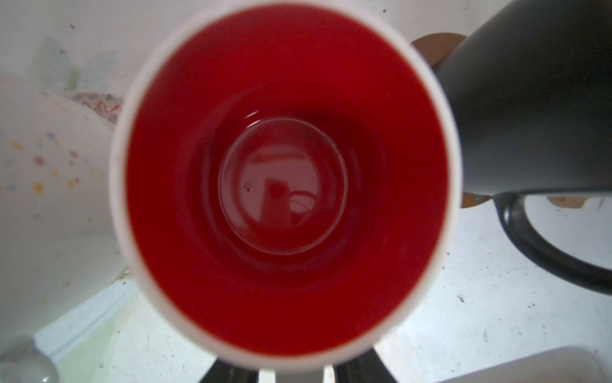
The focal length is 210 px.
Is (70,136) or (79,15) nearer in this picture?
(70,136)

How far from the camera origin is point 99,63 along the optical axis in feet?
0.426

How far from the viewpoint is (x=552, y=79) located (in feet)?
0.209

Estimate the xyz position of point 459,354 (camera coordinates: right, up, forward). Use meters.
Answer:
(0.110, -0.109, 0.147)

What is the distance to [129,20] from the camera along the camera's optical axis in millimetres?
133

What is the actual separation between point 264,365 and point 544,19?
0.396 ft

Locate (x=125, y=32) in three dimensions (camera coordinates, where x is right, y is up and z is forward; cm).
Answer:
(-10.7, 8.8, 13.2)

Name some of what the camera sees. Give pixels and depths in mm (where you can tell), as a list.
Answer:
- black mug (530,99): 70 mm
- red-lined white mug (287,185)

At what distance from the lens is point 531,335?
0.153m

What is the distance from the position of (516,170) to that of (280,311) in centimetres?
10.3

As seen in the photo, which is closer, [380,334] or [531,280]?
[380,334]

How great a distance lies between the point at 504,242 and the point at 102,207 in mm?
232

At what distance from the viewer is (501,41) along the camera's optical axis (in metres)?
0.078

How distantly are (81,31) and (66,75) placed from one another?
0.027 meters

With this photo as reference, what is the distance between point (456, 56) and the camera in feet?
0.337

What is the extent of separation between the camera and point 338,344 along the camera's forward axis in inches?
2.06

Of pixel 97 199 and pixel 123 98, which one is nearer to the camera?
pixel 97 199

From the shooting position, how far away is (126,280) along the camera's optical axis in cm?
12.7
